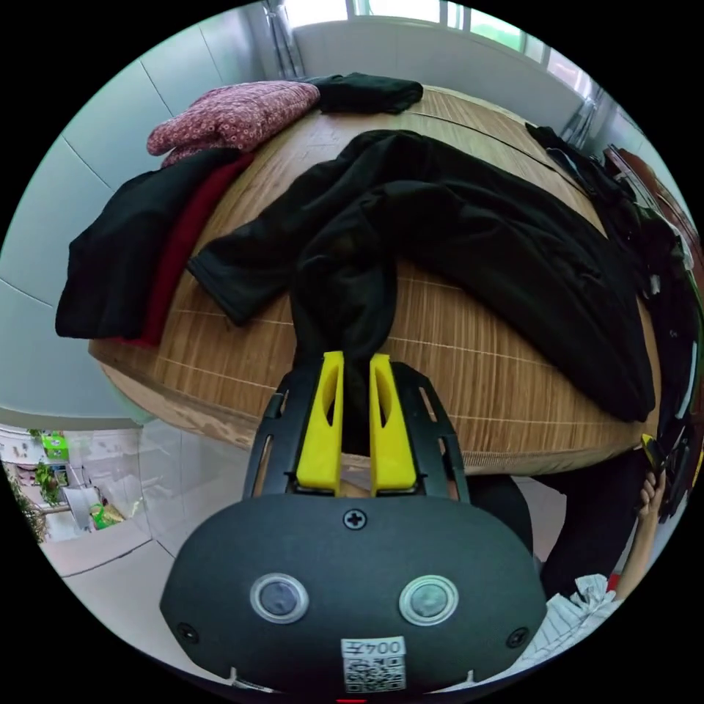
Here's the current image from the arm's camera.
| camera-to-point (214, 393) distance | 214 millimeters |
| camera-to-point (490, 259) distance | 195 millimeters |
| camera-to-point (474, 383) distance | 207 millimeters |
| camera-to-point (237, 373) distance | 217 millimeters |
